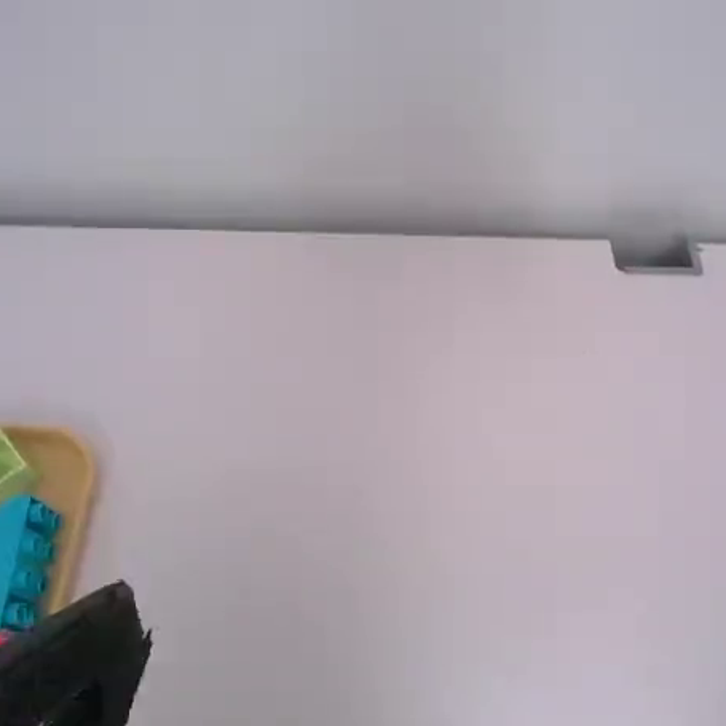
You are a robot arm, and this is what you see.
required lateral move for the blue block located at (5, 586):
left
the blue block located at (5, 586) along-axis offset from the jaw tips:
14.6 centimeters
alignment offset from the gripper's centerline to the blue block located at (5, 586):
left 20.3 centimeters / down 13.5 centimeters
